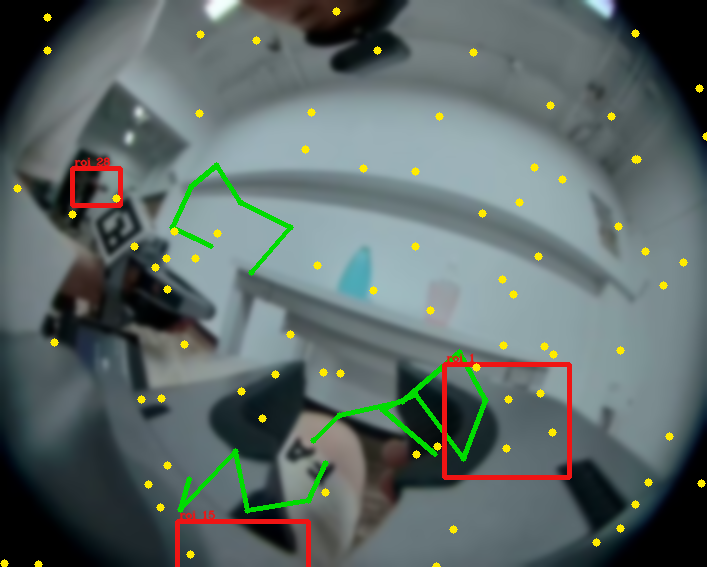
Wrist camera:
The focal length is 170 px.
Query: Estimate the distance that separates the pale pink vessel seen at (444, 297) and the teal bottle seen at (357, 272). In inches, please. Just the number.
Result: 8.7
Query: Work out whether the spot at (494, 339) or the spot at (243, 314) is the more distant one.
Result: spot at (494, 339)
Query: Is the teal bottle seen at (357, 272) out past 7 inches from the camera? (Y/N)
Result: Y
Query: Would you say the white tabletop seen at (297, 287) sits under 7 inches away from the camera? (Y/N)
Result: N
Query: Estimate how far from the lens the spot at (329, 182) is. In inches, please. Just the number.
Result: 42.3
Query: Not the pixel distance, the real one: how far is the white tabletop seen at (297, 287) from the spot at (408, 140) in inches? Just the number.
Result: 48.1
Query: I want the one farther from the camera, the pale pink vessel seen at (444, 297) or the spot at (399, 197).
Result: spot at (399, 197)
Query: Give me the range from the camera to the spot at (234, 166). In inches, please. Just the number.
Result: 49.3
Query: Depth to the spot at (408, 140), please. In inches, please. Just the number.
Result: 35.1
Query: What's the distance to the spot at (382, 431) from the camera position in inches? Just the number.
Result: 30.5
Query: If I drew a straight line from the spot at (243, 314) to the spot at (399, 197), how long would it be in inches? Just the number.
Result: 41.8
